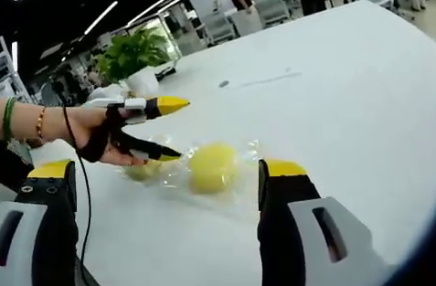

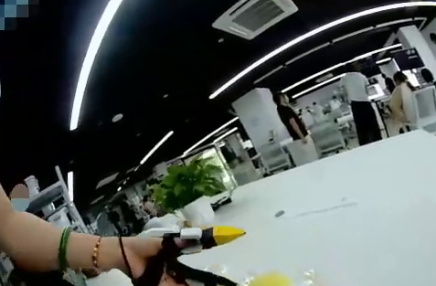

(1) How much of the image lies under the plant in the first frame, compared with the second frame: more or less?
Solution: More
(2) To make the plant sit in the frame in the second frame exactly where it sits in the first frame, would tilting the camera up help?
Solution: No
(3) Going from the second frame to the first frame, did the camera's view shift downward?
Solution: Yes
